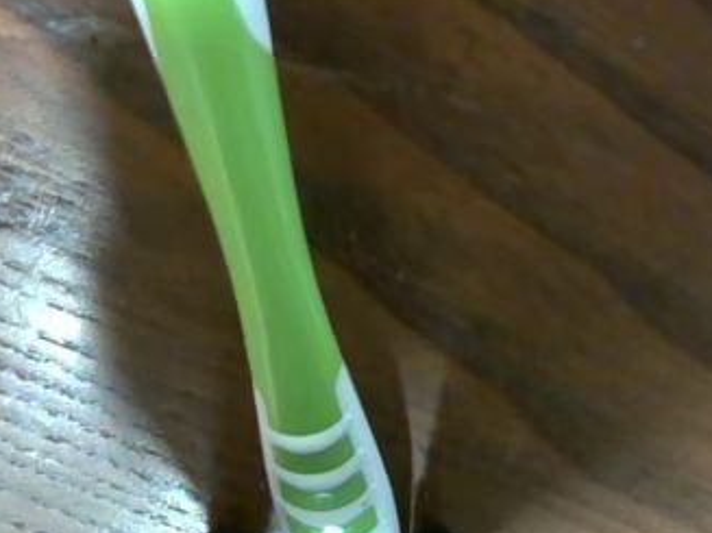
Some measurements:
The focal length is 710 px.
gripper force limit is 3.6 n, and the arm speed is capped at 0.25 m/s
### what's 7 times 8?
it's 56

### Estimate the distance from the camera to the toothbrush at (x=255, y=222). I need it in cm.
7.2

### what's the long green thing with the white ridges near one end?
it looks like the handle of a toothbrush.

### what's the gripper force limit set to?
the gripper force limit is 3.6 n.

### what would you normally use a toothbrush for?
cleaning your teeth

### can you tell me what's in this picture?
a close-up of part of a green and white plastic handle, likely a toothbrush's, over a dark brown wood-grain surface with a bright glare on the left.

